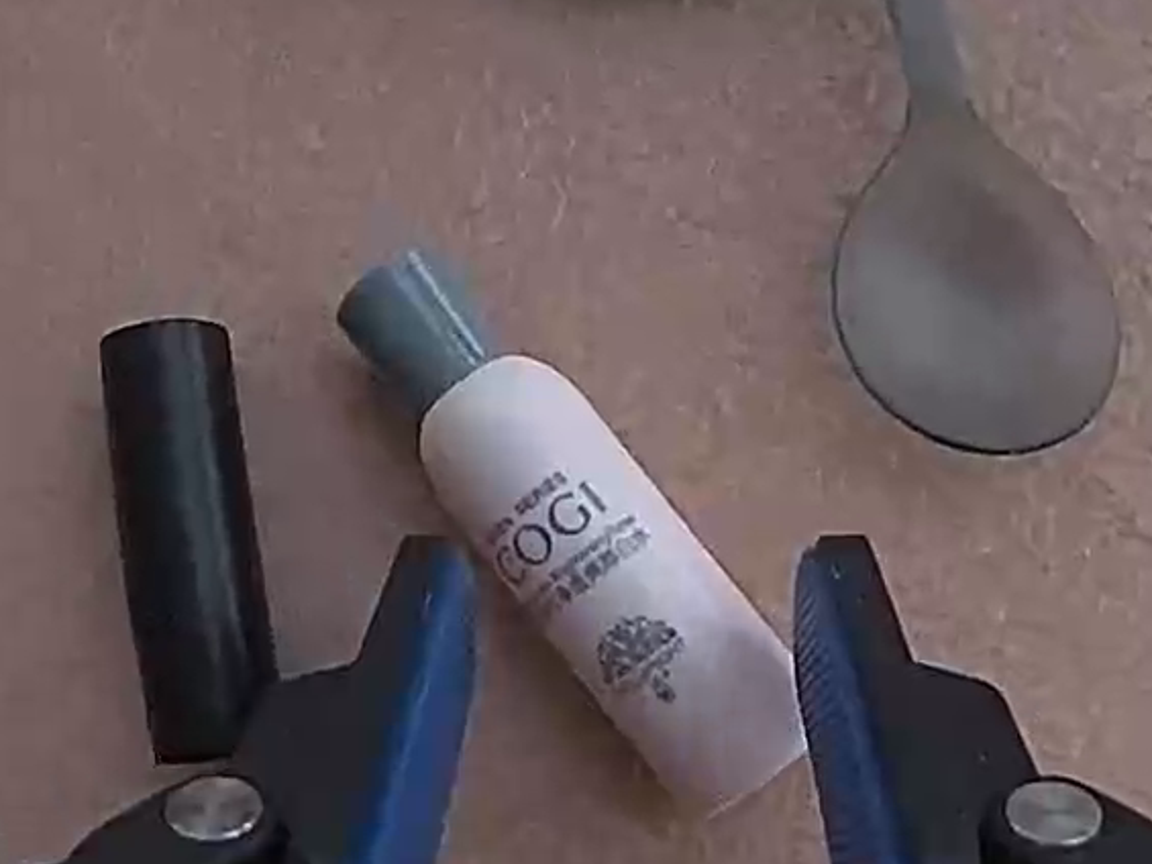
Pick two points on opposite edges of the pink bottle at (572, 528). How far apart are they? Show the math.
Physical span ≈ 7.4 cm
Edges: (366, 275), (778, 780)
Span in the image = √((778 - 366)² + (780 - 275)²) = 652 px
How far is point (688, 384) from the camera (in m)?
0.154
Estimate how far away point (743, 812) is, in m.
0.137
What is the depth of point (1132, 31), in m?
0.169
